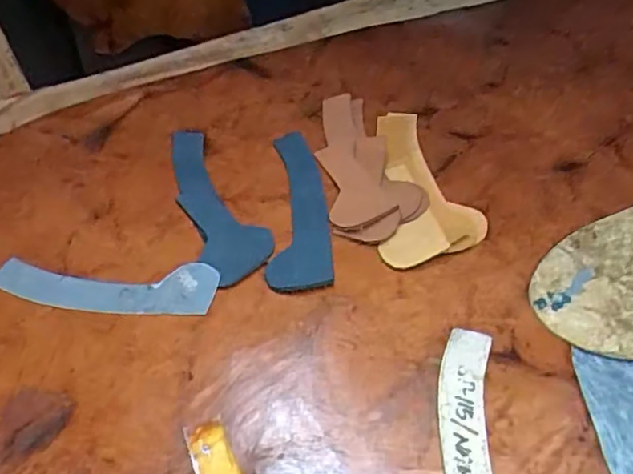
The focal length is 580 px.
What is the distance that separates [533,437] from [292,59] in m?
0.540

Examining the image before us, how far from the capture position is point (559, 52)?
0.695 m

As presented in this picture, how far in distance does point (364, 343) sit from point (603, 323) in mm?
187

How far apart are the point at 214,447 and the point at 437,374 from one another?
0.170 m

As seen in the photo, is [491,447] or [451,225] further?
[451,225]

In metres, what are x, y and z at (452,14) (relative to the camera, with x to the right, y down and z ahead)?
(0.187, -0.306, 0.793)

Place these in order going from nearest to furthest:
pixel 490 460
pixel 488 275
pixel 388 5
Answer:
pixel 490 460 < pixel 488 275 < pixel 388 5

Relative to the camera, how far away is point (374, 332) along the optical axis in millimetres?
456

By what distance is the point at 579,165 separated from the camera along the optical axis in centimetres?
57.3

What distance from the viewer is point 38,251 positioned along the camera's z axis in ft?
1.760

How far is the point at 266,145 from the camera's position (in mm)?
617

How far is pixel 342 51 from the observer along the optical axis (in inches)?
29.01

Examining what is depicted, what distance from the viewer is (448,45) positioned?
74.5cm

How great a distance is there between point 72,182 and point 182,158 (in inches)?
4.44

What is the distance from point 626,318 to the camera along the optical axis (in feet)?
1.469

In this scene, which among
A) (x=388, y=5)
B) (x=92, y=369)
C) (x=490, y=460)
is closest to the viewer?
(x=490, y=460)

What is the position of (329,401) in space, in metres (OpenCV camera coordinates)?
(0.010, 0.120, 0.421)

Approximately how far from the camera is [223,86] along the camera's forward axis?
69.9cm

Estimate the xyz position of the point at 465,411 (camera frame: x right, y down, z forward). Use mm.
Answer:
(105, 123, 405)

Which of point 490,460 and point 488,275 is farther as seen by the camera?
point 488,275

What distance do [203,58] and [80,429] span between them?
1.638 ft

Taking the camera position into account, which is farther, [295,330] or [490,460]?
[295,330]

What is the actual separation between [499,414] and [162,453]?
0.777 ft
